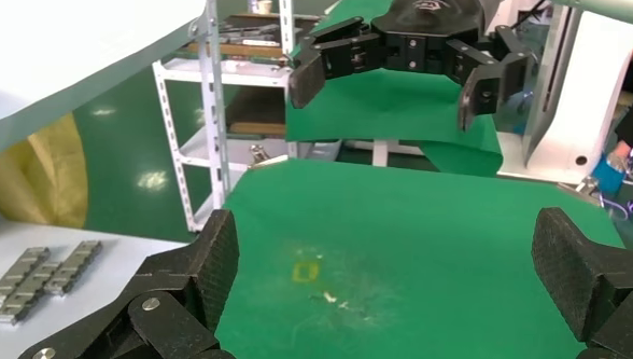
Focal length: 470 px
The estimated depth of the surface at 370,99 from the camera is 139.0 centimetres.
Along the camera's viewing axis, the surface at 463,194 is 74.4 centimetres out.
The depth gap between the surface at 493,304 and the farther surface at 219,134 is 16.6 centimetres.
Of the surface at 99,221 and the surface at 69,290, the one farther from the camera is the surface at 99,221.
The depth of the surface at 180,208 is 205.0 centimetres.
